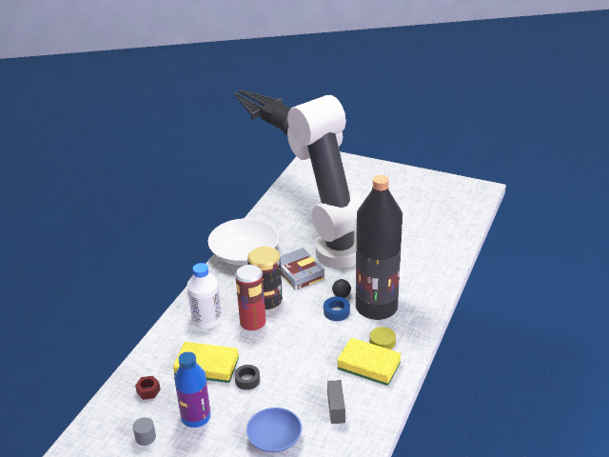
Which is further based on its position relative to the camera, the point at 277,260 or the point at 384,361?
the point at 277,260

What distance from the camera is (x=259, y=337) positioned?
1.66 meters

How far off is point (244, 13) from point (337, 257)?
9.995ft

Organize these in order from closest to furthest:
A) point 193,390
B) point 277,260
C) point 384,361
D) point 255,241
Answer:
point 193,390, point 384,361, point 277,260, point 255,241

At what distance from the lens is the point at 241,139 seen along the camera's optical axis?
3.73 meters

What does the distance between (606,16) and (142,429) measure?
419.7cm

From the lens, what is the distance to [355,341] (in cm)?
160.1

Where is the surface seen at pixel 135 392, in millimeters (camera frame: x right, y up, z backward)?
(-314, -306, -1544)

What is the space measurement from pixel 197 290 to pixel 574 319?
5.089ft

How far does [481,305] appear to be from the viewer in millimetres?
2782

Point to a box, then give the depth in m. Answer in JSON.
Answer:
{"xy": [301, 268], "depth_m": 1.784}

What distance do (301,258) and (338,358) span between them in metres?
0.32

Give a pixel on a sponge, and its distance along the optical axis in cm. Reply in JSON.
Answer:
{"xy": [368, 361], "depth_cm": 155.6}

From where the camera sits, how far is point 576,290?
282.9 cm

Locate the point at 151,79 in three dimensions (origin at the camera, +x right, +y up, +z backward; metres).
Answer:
(-0.783, 0.763, -4.253)

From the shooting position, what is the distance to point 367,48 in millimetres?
4498

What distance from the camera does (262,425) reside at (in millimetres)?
1464

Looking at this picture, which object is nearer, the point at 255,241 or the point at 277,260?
the point at 277,260

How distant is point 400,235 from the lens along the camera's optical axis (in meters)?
1.59
